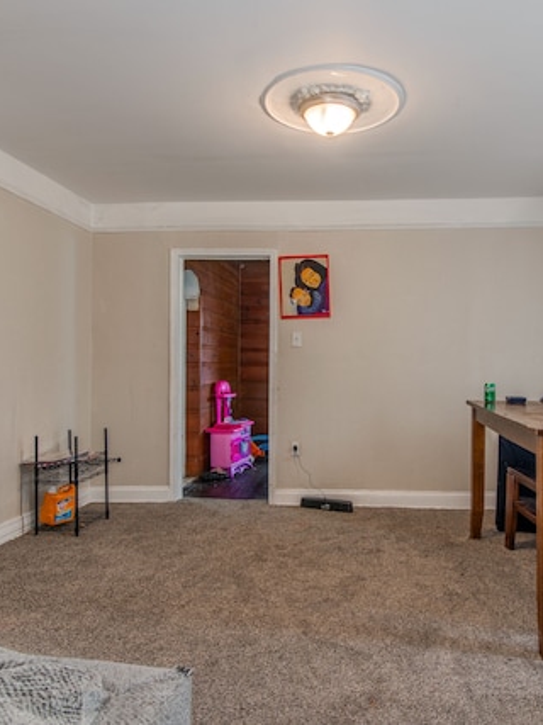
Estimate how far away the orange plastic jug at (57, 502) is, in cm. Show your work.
Endpoints: (58, 485), (57, 526)
Real size ≈ 25.6 cm
Size in pixels = √((58 − 57)² + (526 − 485)²) = 41 px
Focal length ≈ 500 px
Depth = focal length × real size ÷ size in pixels = 500 × 25.6 ÷ 41 = 312.2 cm
